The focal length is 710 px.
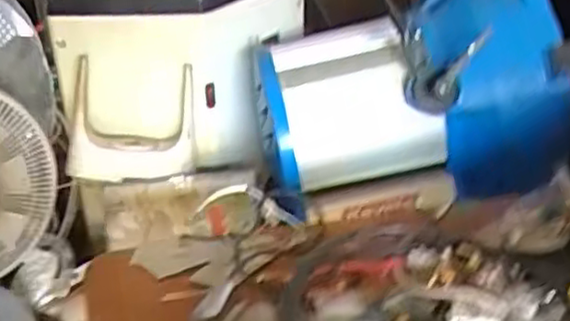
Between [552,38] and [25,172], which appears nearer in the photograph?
[552,38]

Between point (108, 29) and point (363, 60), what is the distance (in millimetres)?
420

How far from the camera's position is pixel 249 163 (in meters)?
1.194

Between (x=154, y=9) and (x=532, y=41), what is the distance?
0.560m

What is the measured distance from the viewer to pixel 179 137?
119.9 cm

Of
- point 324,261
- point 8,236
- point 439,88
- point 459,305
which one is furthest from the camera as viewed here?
point 8,236

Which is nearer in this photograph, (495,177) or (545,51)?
(545,51)

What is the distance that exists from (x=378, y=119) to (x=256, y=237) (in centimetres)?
45.2

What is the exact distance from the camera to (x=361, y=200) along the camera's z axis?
1.109m

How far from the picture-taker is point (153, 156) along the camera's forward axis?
119.3 centimetres

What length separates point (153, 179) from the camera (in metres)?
1.189

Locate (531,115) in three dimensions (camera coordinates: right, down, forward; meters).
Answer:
(0.346, -0.062, 1.058)

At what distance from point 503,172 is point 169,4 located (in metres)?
0.571

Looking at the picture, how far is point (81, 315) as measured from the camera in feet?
3.635

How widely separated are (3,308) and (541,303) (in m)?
0.854

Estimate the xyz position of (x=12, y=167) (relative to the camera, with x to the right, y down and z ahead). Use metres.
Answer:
(-0.449, 0.011, 1.139)

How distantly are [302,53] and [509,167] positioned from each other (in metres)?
0.353

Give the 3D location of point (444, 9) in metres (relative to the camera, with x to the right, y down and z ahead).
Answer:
(0.239, -0.227, 1.130)

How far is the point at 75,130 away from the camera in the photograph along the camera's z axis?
1.201 meters

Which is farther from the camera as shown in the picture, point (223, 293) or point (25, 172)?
point (25, 172)

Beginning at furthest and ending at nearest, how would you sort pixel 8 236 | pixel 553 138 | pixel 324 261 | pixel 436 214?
pixel 8 236 → pixel 553 138 → pixel 436 214 → pixel 324 261

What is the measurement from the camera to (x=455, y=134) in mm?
1071

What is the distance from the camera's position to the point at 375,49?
3.628 ft
